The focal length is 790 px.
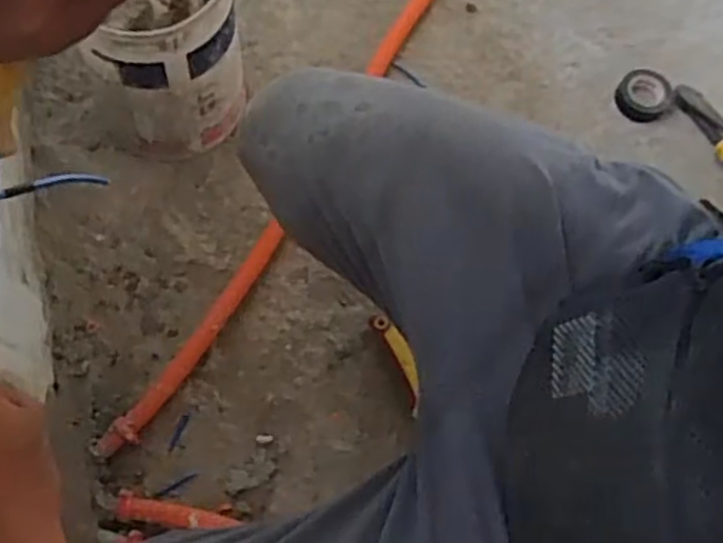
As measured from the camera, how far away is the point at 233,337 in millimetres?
825

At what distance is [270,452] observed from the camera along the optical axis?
778mm

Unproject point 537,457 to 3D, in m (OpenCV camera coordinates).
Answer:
(0.101, 0.108, 0.461)

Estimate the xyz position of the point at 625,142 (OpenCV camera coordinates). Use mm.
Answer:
(300, -146, 957)

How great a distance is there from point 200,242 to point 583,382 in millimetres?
508

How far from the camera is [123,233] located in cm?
85.2

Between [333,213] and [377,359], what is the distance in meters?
0.266

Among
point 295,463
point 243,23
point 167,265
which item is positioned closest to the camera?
point 295,463

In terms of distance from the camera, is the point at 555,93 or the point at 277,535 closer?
the point at 277,535

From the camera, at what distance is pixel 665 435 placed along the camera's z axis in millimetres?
405

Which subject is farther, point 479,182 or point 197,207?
point 197,207

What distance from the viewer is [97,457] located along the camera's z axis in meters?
0.748

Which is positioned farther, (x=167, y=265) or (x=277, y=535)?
(x=167, y=265)

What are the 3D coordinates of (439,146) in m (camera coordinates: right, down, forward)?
(0.057, -0.092, 0.606)

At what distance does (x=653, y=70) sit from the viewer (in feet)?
3.236

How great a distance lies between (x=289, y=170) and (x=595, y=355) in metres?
0.289

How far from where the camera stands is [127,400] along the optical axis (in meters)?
0.783

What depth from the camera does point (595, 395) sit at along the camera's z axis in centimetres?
44.6

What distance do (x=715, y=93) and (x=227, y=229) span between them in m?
0.594

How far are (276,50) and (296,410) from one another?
0.444m

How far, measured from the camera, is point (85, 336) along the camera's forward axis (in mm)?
785

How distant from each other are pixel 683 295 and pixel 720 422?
8.9 cm

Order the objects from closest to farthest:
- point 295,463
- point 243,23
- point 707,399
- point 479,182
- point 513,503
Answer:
point 707,399 < point 513,503 < point 479,182 < point 295,463 < point 243,23
